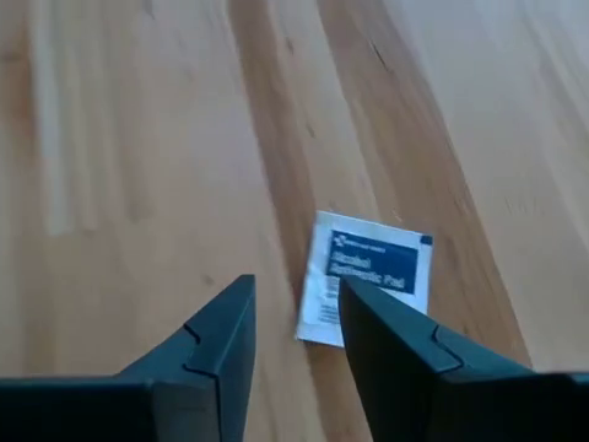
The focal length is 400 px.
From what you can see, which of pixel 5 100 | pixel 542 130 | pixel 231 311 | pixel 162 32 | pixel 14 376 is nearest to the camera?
pixel 231 311

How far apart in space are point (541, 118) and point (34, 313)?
0.237 metres

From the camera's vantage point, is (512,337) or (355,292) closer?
(355,292)

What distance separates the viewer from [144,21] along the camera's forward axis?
0.177m

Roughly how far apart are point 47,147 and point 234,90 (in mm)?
82

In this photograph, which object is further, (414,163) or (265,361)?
(414,163)

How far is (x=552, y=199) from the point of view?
18.8 cm

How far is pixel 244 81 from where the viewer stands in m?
0.177

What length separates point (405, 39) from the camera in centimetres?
20.0

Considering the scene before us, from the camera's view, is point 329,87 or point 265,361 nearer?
point 265,361

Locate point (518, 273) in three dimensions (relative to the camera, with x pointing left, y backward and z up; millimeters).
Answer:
(-94, -174, -22)

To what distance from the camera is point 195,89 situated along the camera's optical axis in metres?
0.172

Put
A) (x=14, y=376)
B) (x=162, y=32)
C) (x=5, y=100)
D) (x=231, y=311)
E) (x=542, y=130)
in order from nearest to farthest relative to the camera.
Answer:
(x=231, y=311), (x=14, y=376), (x=5, y=100), (x=162, y=32), (x=542, y=130)

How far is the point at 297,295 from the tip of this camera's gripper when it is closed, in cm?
4.6

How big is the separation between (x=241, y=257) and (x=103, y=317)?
0.180 feet

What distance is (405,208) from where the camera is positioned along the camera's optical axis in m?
0.173

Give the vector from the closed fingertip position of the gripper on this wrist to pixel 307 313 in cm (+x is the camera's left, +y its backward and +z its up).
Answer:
(-0.3, -4.2, -1.6)

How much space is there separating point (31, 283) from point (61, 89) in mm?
82

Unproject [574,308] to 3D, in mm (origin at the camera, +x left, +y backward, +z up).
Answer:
(-116, -174, -37)

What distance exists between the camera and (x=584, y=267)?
0.180 meters

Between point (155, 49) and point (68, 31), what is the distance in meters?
0.040

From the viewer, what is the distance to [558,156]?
0.195m

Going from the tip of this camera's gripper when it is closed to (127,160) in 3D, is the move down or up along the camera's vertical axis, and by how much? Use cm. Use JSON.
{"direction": "up", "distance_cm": 4.4}

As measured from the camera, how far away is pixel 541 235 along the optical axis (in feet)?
0.595

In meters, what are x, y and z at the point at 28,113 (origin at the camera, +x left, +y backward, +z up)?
(0.110, -0.155, 0.045)

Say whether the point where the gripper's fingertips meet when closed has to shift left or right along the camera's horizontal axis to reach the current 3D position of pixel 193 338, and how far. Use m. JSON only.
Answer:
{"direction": "left", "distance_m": 0.019}

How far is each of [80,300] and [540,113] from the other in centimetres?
22.2
